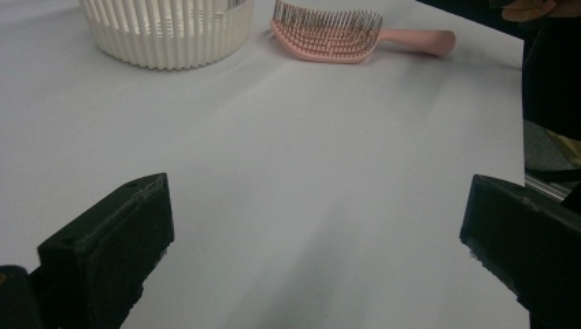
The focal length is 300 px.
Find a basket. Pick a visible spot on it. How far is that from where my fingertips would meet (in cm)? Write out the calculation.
Where the fingertips would meet: at (315, 184), depth: about 11.4 cm
Basket: at (169, 30), depth: about 22.1 cm
Forward = object depth - fingertip depth = 22.1 - 11.4 = 10.7 cm
Right of the fingertips: about -10.0 cm
Down from the fingertips: about -10.7 cm
Straight-line distance = sqrt(forward^2 + right^2 + down^2) = sqrt(10.7^2 + (-10.0)^2 + (-10.7)^2) = 18.1 cm
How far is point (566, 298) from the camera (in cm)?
6.3
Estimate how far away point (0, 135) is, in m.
0.181
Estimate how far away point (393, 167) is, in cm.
22.5
